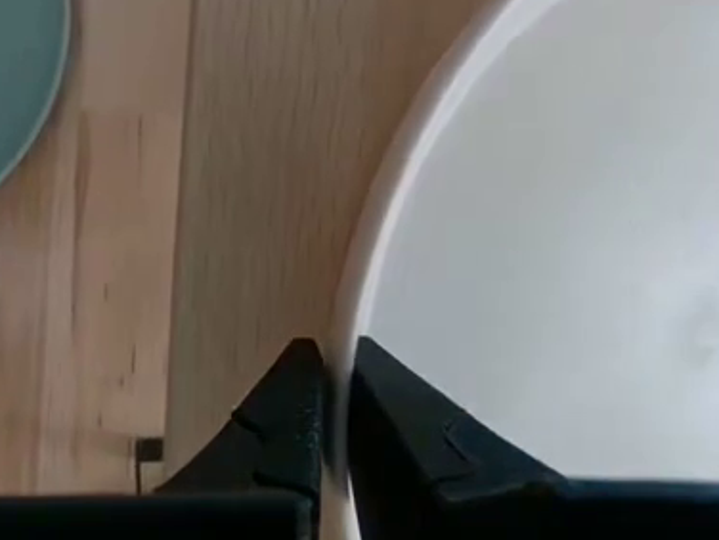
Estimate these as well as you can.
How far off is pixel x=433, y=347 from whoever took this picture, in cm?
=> 11.7 centimeters.
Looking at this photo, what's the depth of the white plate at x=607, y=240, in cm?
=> 12.3 centimeters.
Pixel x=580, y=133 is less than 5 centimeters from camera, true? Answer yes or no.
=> No.
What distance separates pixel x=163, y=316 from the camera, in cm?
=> 25.6 centimeters.
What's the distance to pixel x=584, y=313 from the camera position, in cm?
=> 12.7 centimeters.
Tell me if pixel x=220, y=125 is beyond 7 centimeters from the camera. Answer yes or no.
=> Yes.
